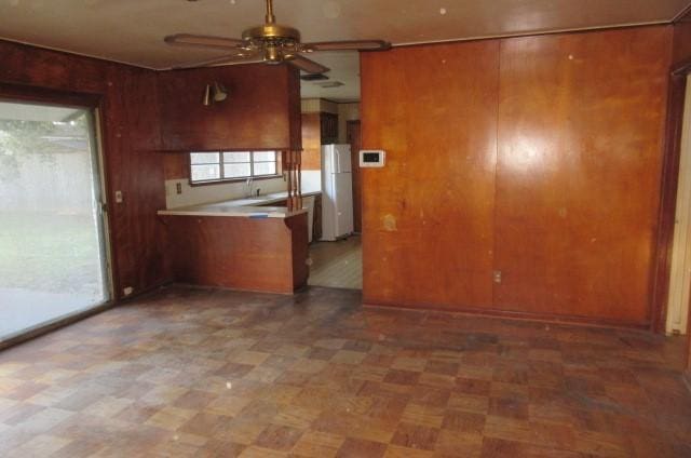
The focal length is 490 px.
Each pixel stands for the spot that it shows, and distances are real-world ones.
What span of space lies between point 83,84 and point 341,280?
3121mm

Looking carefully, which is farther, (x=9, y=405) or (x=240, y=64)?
(x=240, y=64)

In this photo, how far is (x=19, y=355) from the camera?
11.5 ft

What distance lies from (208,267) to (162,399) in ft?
8.02

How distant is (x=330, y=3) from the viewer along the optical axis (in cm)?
297

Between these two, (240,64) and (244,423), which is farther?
(240,64)

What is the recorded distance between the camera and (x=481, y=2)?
9.75 ft

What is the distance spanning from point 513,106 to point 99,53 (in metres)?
3.48

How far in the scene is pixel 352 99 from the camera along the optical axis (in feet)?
26.9

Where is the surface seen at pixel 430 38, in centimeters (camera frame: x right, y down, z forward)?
(66, -149, 383)

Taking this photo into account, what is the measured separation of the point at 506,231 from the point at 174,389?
2763 millimetres

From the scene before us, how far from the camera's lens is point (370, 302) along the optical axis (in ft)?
14.8

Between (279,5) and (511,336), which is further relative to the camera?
(511,336)

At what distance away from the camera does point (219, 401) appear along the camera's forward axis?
2.82 metres

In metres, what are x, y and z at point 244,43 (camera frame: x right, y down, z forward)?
(-0.45, -0.83, 2.19)

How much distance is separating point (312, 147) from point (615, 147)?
4.82 meters

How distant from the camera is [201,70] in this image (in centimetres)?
484

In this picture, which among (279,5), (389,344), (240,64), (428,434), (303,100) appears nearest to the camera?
(428,434)

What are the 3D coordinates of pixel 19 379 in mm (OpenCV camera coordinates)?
(-2077, 961, 3127)

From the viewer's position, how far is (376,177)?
4.31m

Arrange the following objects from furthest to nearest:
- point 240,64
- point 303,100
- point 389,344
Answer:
1. point 303,100
2. point 240,64
3. point 389,344

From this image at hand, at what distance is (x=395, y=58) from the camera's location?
161 inches

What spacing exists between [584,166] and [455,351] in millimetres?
1754
